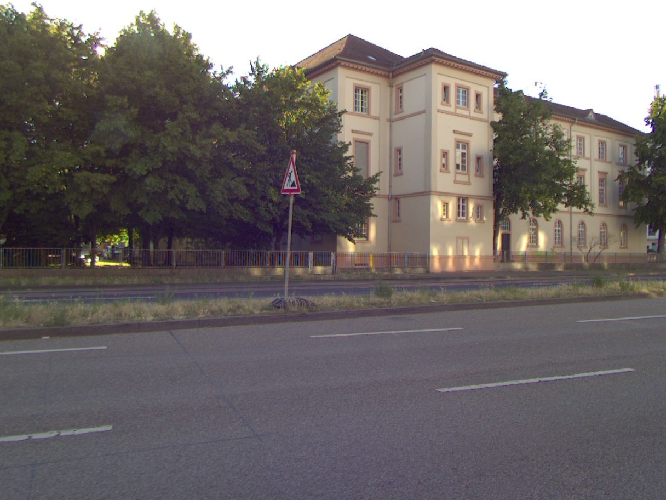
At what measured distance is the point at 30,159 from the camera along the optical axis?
21.4 meters

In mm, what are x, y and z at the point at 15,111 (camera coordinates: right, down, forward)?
(-13155, -5499, 21510)

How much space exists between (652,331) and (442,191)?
2512cm

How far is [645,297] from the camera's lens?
51.3 ft

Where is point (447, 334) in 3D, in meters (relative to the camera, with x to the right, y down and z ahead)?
(1.81, 1.29, 8.74)

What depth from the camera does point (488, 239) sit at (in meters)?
36.6

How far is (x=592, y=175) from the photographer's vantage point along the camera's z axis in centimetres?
5179

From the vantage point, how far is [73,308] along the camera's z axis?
8.74 metres

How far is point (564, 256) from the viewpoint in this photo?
49.0 m

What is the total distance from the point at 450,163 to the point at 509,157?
3479mm

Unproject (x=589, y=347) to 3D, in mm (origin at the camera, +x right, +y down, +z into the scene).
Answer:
(3647, 1331, 7934)

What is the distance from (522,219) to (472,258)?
12266 millimetres

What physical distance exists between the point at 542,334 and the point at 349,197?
67.2 feet

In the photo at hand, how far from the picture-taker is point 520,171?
34414 mm

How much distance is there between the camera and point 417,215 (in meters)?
34.1

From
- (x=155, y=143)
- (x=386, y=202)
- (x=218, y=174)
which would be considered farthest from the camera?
(x=386, y=202)

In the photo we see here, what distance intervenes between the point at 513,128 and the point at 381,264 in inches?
620

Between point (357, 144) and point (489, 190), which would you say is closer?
point (357, 144)

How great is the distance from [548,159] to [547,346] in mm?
27933

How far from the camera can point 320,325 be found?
9.11m

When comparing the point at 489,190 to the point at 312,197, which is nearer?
the point at 312,197

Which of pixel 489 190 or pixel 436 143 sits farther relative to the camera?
pixel 489 190

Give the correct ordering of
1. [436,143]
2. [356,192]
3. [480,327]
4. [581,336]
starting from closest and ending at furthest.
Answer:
[581,336]
[480,327]
[356,192]
[436,143]
